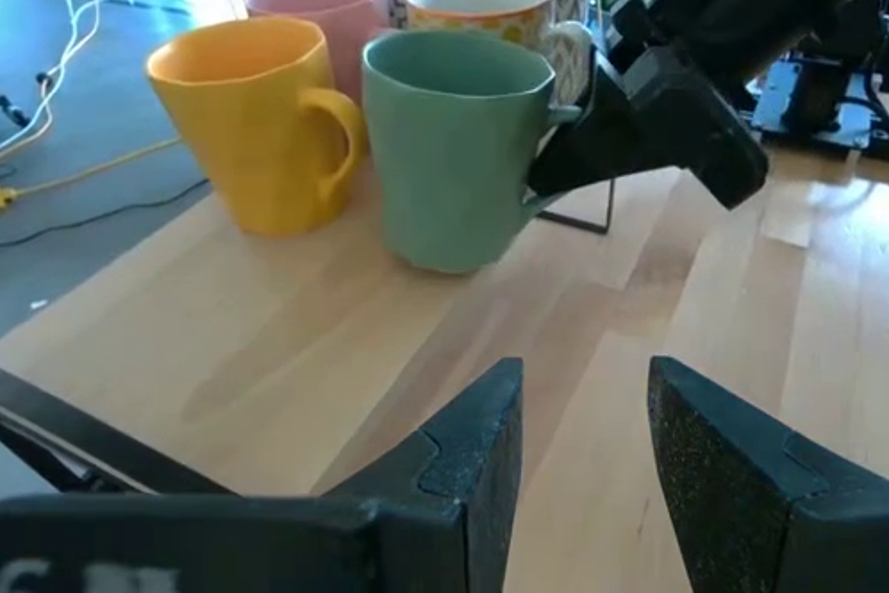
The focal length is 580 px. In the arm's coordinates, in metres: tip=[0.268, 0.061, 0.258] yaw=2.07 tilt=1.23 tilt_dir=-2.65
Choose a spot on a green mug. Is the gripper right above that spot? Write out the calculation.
Green mug: at (457, 152)
Spot straight below the gripper: below the image
Error right in the image ≈ -0.043 m
Error up in the image ≈ 0.158 m
Image right, in the arm's axes = (cos(yaw), sin(yaw)) = (cos(2.07), sin(2.07)) = (-0.479, 0.878)
Image up, in the arm's axes = (-sin(yaw), cos(yaw)) = (-0.878, -0.479)
Move = error right × image right + error up × image up = -0.043 × (-0.479, 0.878) + 0.158 × (-0.878, -0.479) = (-0.118, -0.113) m
New position = tip + move = (0.268, 0.061) + (-0.118, -0.113) = (0.150, -0.052) m
Length of the move = √((-0.118)² + (-0.113)²) = 0.163 m
Lined up (within 0.02 m)? 0.163 ≥ 0.02, so no
